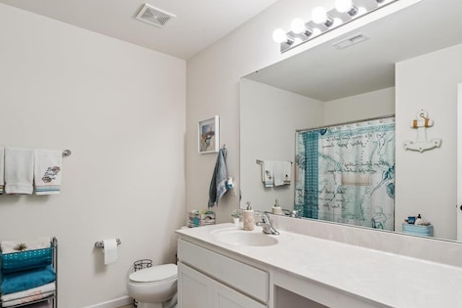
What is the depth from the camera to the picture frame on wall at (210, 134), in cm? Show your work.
Opposite edges: (209, 118), (209, 153)
Actual size across the line of sight ~ 32.7 cm
Size in the image = 153 - 118 = 35 px
Focal length ~ 280 px
Depth = focal length * actual size / size in the image = 280 * 32.7 / 35 = 261.6 cm
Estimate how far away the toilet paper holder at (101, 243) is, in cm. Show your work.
Opposite edges: (94, 246), (121, 241)
Actual size across the line of sight ~ 24.0 cm
Size in the image = sqrt((121 - 94)**2 + (246 - 241)**2) = 27 px
Depth = focal length * actual size / size in the image = 280 * 24.0 / 27 = 248.9 cm
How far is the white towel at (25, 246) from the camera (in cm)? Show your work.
Opposite edges: (0, 247), (50, 242)
Actual size across the line of sight ~ 37.5 cm
Size in the image = sqrt((50 - 0)**2 + (247 - 242)**2) = 50 px
Depth = focal length * actual size / size in the image = 280 * 37.5 / 50 = 210.0 cm
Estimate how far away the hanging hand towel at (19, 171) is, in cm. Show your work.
Opposite edges: (19, 147), (19, 194)
Actual size across the line of sight ~ 33.9 cm
Size in the image = 194 - 147 = 47 px
Depth = focal length * actual size / size in the image = 280 * 33.9 / 47 = 202.0 cm
